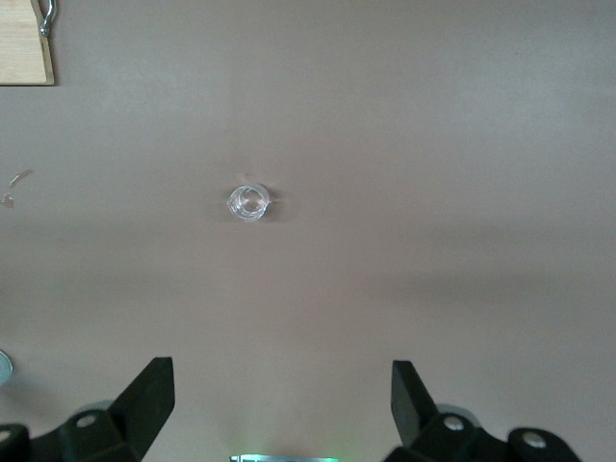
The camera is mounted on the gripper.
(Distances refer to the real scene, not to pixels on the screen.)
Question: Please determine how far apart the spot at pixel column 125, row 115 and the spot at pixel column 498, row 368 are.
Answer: Approx. 70.1 cm

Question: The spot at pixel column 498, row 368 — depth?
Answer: Approx. 61.2 cm

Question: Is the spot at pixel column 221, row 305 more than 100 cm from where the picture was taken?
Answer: No

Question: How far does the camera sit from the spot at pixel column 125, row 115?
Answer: Approx. 52.9 cm

